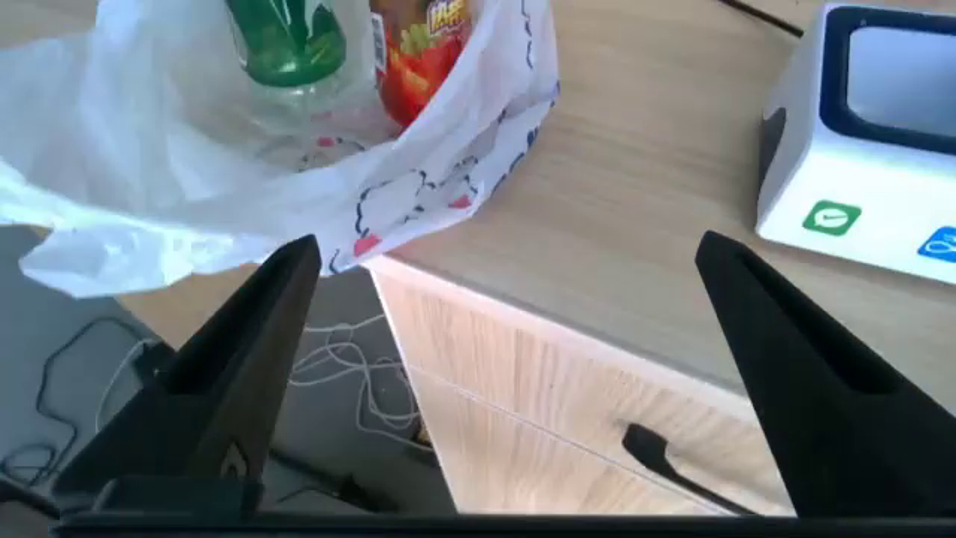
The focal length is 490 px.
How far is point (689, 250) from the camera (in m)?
0.238
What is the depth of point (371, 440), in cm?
119.8
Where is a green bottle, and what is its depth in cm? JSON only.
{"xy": [290, 44], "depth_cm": 28.6}
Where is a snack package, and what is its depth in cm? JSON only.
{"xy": [423, 27], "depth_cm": 24.8}
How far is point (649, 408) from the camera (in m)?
0.250
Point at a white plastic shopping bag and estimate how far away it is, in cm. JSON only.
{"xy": [174, 186], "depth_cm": 24.0}
